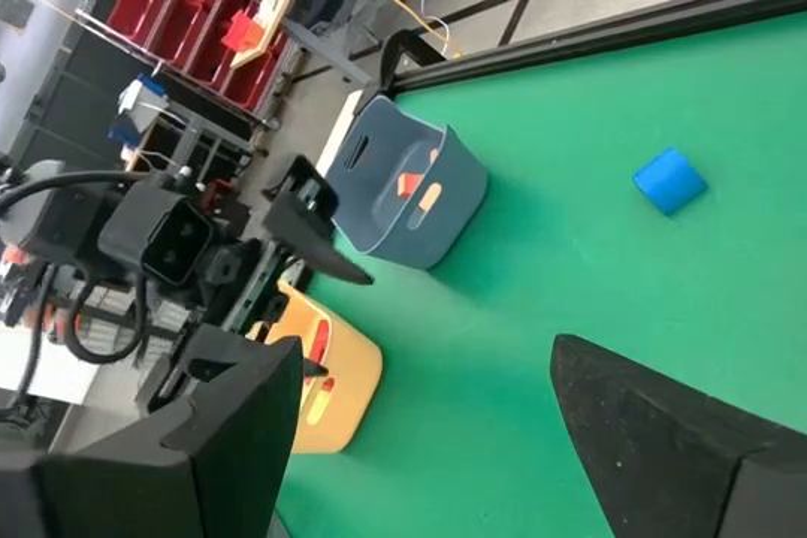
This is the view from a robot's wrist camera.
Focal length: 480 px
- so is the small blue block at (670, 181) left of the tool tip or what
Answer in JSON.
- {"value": false}
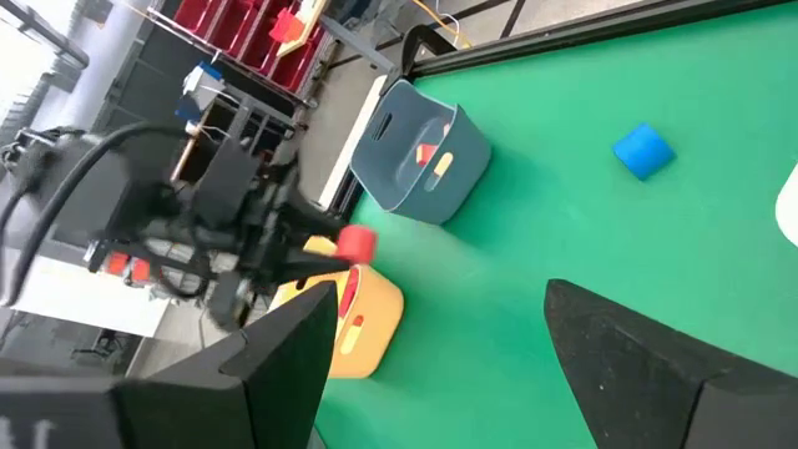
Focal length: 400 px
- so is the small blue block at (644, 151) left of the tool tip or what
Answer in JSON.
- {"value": false}
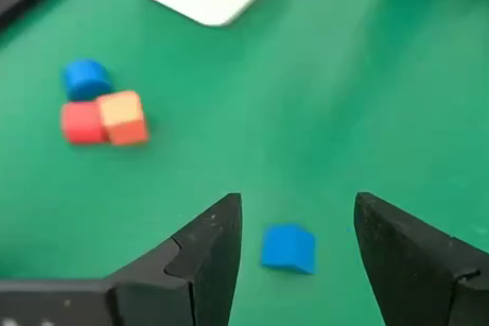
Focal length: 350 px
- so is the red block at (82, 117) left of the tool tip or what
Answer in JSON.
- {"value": true}
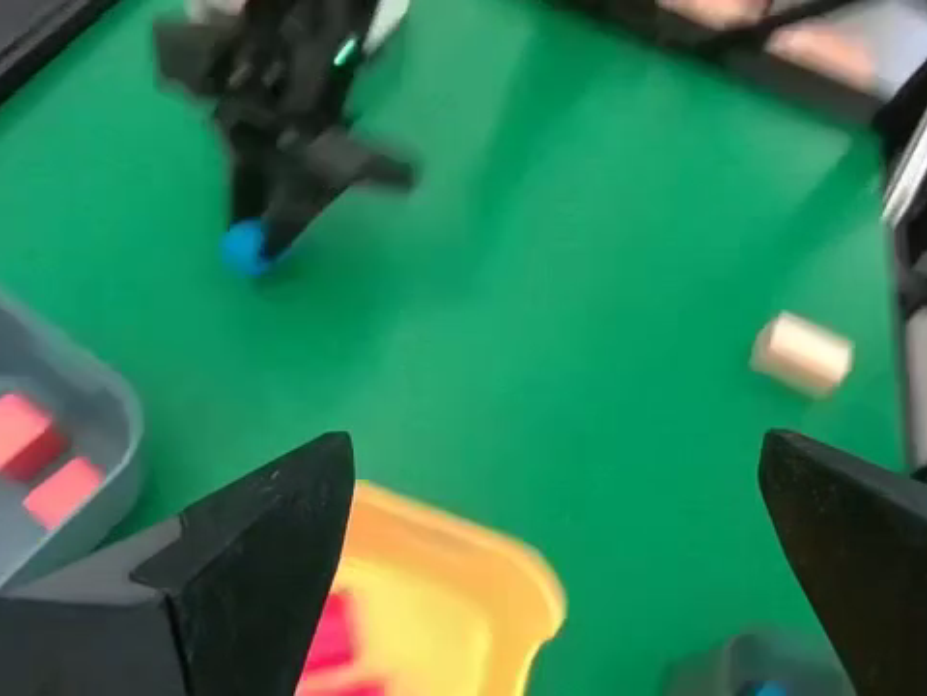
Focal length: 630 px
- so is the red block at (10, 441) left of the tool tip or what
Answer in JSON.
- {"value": true}
